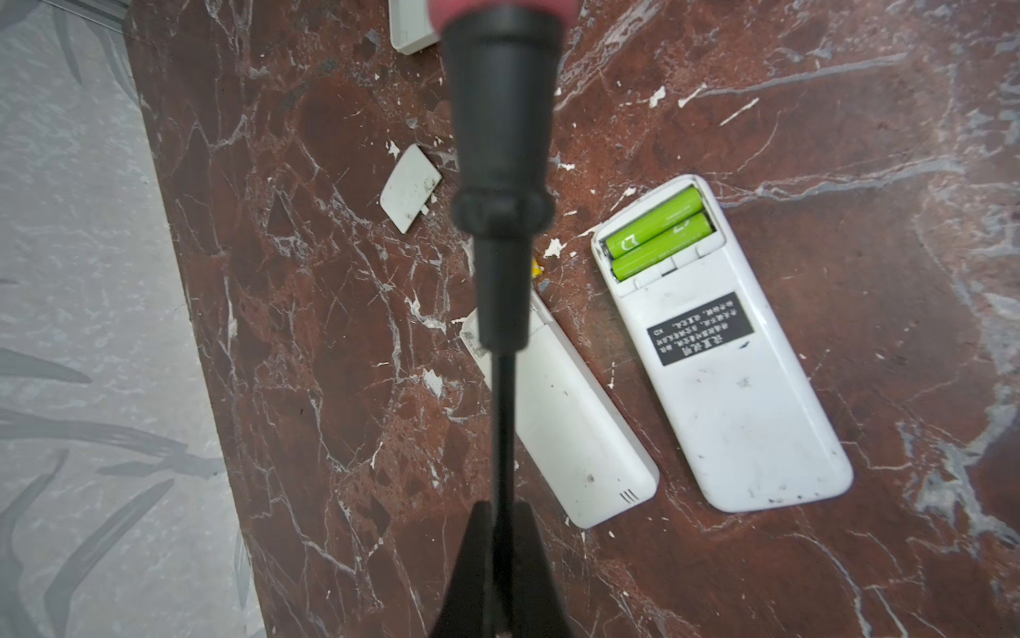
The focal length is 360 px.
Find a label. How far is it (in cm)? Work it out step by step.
Pixel: (713, 324)
Opposite edges: (691, 310), (708, 349)
Apparent span = sqrt((708 - 691)^2 + (349 - 310)^2) = 43 px
Physical span: about 1.7 cm
Distance from the camera = focal length * physical span / apparent span = 360 * 1.7 / 43 = 14.2 cm
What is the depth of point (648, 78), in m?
0.17
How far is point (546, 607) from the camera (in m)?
0.07
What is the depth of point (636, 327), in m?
0.17
